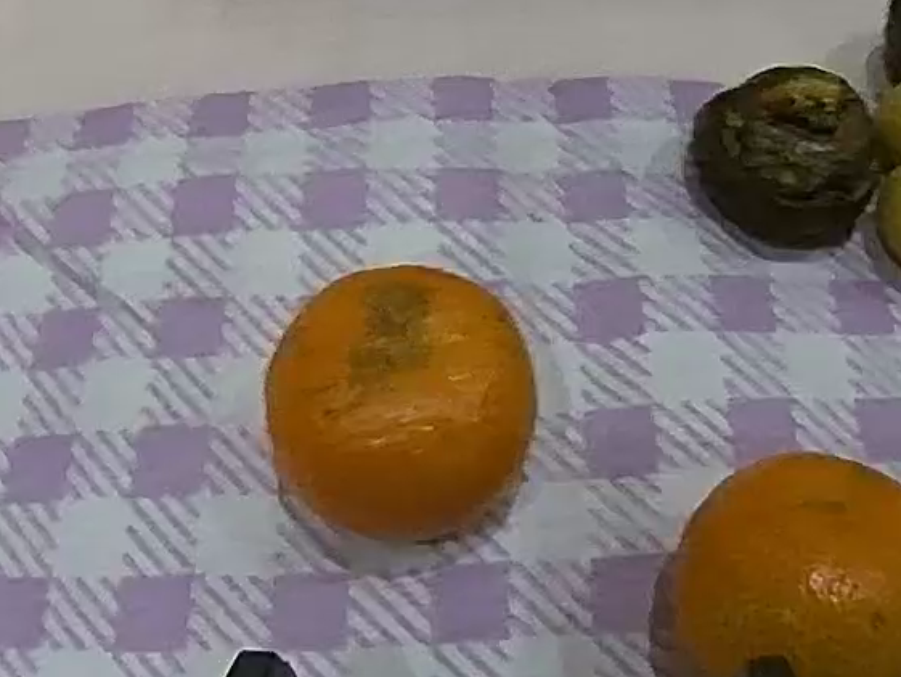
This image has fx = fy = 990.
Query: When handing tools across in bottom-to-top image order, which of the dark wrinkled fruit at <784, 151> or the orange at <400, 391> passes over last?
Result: The dark wrinkled fruit.
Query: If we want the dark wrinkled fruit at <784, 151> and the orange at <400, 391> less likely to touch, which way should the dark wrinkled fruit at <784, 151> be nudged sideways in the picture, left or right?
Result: Right.
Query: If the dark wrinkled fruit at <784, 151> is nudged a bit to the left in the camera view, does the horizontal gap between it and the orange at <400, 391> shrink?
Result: Yes.
